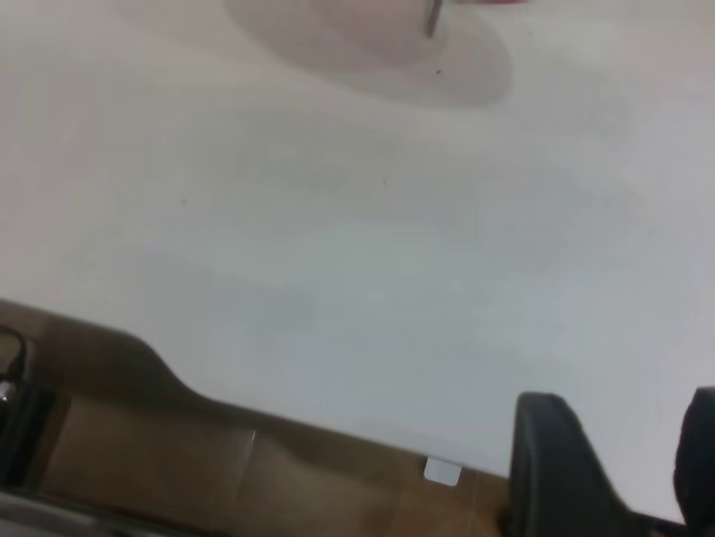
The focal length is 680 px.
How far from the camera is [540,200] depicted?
43.8 centimetres

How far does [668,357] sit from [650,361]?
1.1cm

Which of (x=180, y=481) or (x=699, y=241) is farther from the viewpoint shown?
(x=180, y=481)

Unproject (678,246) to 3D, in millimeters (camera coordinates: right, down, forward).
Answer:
(206, -17, 433)

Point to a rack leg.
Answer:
(432,15)

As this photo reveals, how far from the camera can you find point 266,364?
40.2 cm

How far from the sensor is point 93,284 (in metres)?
0.41

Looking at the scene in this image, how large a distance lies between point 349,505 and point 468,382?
760 mm

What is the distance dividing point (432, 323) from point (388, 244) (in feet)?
0.19

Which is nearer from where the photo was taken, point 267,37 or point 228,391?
point 228,391

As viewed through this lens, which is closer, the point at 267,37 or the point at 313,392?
the point at 313,392

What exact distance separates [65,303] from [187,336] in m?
0.07

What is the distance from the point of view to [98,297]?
1.345 ft

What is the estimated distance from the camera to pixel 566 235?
1.417ft

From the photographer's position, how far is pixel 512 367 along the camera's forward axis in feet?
1.34

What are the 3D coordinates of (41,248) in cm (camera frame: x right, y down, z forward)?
(-18.8, -1.5, 41.7)

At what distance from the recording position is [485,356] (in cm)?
40.9

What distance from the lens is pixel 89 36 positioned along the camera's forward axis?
0.46 metres
